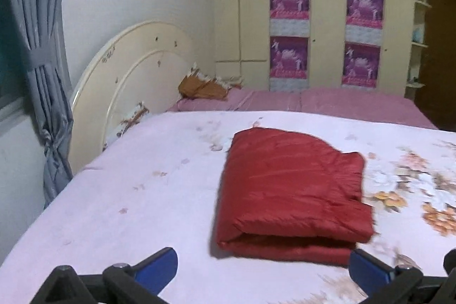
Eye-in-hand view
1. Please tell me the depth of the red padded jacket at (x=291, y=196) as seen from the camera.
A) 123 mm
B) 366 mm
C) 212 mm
B)
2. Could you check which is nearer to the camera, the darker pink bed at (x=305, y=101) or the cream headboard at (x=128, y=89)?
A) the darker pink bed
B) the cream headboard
B)
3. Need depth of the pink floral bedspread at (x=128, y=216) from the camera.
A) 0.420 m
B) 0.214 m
A)
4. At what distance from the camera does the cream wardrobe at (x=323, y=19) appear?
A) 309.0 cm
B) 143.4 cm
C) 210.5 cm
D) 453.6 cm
C)
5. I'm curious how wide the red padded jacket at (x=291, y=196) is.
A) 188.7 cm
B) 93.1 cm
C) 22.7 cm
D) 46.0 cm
C)
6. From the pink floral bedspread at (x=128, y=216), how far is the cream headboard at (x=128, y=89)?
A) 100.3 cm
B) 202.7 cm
A)
